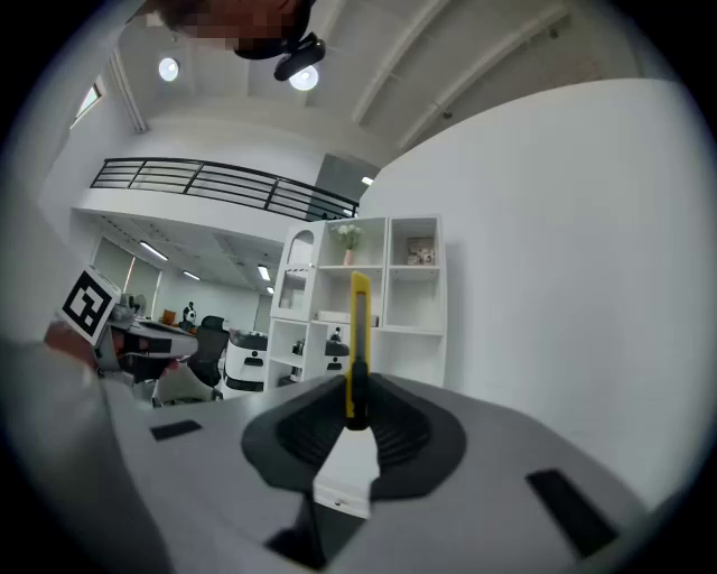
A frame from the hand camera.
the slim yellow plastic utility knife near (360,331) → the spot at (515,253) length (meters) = 0.9
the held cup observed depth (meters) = not in the image
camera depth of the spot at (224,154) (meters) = 2.3
